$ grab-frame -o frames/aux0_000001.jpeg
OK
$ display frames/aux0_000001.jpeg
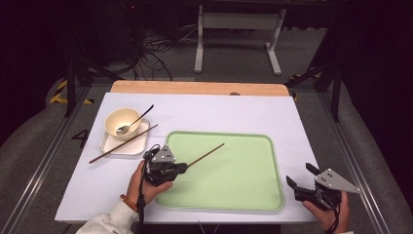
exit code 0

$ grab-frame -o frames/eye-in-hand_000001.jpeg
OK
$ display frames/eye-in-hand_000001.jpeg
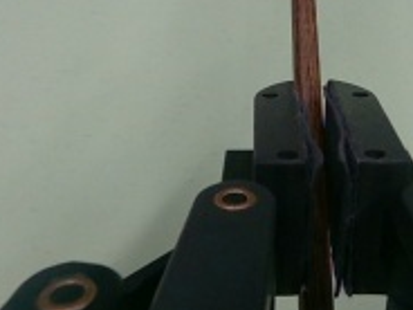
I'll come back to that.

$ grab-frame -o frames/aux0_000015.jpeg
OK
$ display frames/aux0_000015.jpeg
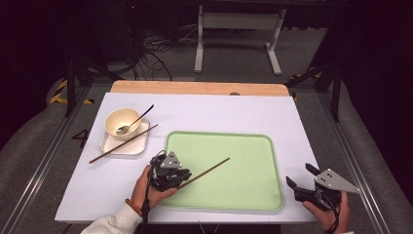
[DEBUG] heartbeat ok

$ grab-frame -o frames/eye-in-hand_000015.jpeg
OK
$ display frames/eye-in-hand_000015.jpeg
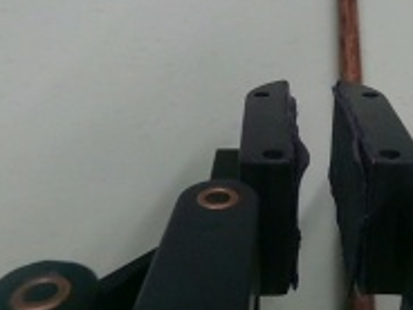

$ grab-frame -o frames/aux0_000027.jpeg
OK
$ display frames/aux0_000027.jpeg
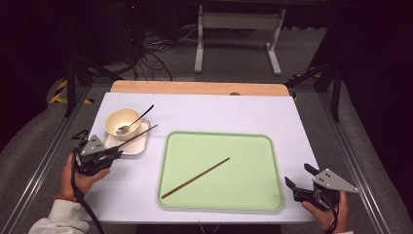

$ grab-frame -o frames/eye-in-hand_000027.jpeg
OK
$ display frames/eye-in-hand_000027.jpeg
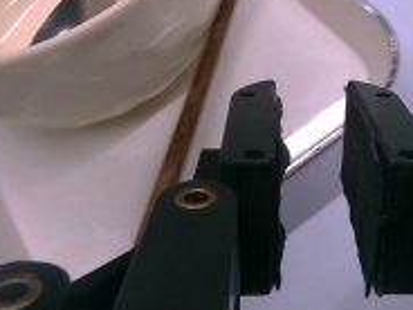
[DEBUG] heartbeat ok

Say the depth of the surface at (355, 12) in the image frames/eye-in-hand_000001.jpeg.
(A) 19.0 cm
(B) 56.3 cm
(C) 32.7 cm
A
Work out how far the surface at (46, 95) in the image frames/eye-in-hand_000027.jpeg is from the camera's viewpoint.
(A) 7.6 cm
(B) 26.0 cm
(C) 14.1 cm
C
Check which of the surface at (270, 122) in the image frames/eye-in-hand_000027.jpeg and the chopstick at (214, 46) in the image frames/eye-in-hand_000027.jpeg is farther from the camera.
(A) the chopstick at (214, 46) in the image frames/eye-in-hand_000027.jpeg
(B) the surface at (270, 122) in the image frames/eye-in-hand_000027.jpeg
A
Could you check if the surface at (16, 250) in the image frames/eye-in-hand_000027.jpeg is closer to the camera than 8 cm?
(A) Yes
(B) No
B
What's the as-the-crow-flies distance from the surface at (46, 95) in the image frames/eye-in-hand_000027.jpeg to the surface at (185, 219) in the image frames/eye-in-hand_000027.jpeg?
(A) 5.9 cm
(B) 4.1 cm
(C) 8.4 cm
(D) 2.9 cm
C
